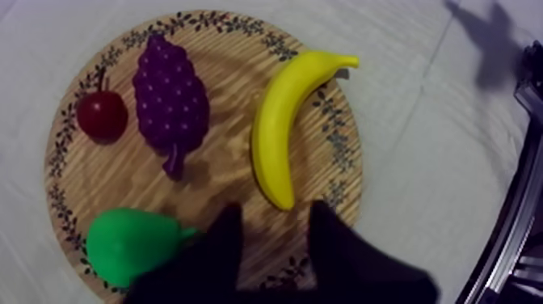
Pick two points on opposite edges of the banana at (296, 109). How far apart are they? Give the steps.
Physical span: about 13.4 cm
Endpoints: (261, 187), (323, 52)
Span in the image = sqrt((323 - 261)^2 + (187 - 52)^2) = 149 px
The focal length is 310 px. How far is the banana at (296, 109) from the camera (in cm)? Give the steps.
Distance from the camera = focal length * physical span / span in the image = 310 * 13.4 / 149 = 27.9 cm
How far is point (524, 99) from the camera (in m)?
0.294
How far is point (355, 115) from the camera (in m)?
0.304
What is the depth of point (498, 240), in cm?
27.7
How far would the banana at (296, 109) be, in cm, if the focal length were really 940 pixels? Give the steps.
Distance from the camera = focal length * physical span / span in the image = 940 * 13.4 / 149 = 84.5 cm
